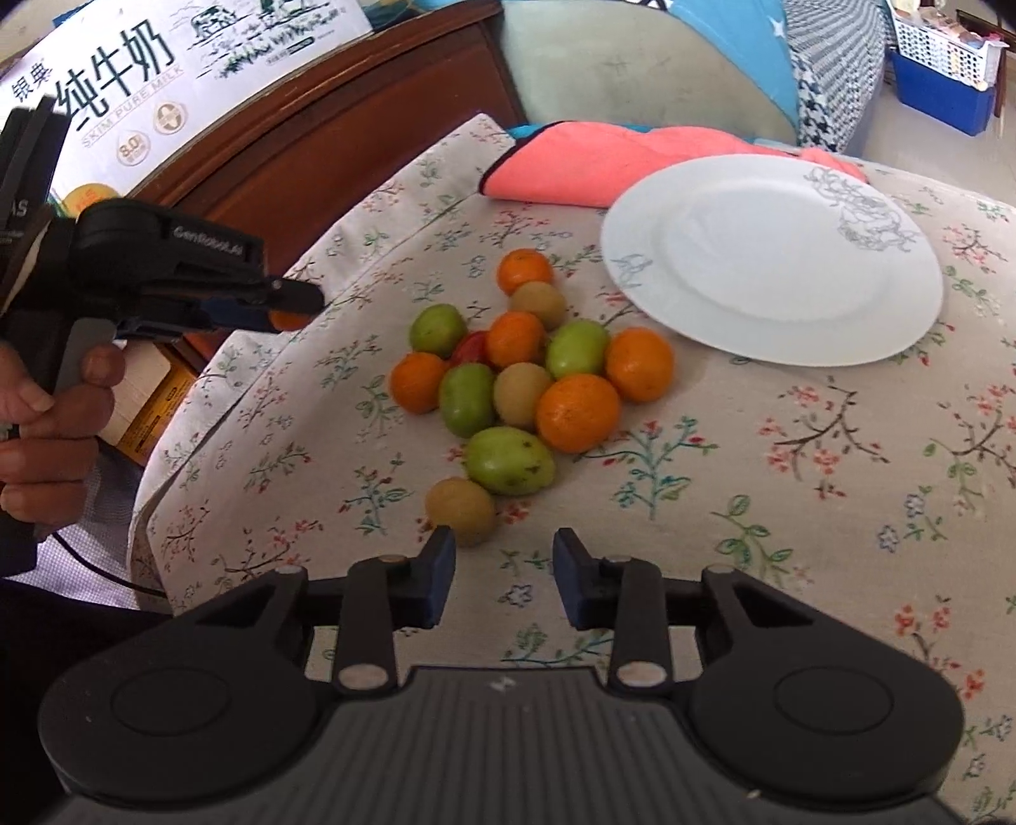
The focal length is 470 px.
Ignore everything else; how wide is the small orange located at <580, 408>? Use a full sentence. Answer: The physical width of the small orange located at <580, 408> comes out to 3.5 cm.
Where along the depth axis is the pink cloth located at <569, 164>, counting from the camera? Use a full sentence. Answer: The distance from the camera to the pink cloth located at <569, 164> is 31.5 cm.
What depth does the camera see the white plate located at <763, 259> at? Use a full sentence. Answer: The white plate located at <763, 259> has a depth from the camera of 22.2 cm.
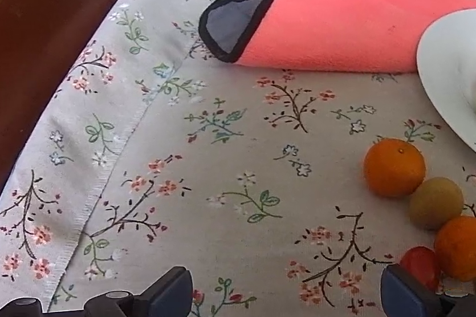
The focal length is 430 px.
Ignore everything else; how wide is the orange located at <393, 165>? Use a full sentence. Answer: The physical width of the orange located at <393, 165> comes out to 3.4 cm.
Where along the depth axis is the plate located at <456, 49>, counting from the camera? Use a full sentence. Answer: The distance from the camera to the plate located at <456, 49> is 29.8 cm.
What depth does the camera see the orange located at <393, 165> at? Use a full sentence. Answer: The orange located at <393, 165> has a depth from the camera of 21.7 cm.
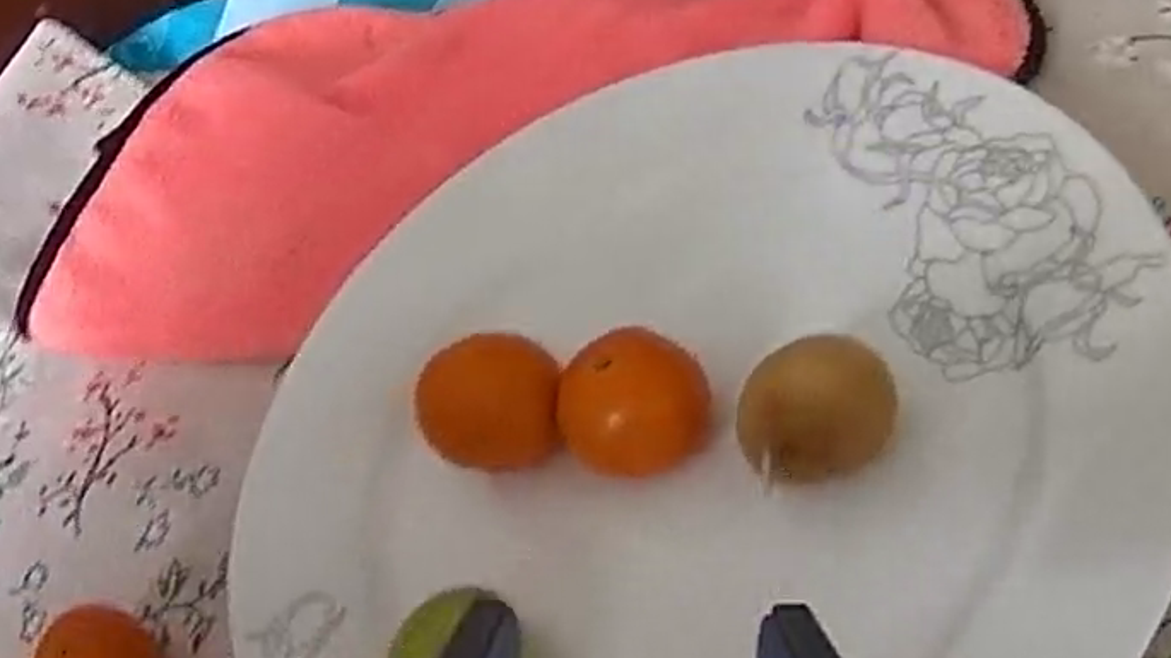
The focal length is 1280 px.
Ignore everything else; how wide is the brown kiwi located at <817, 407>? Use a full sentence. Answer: The physical width of the brown kiwi located at <817, 407> comes out to 3.1 cm.
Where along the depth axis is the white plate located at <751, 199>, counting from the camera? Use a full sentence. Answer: The distance from the camera to the white plate located at <751, 199> is 28.8 cm.
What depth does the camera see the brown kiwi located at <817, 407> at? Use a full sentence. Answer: The brown kiwi located at <817, 407> has a depth from the camera of 22.6 cm.
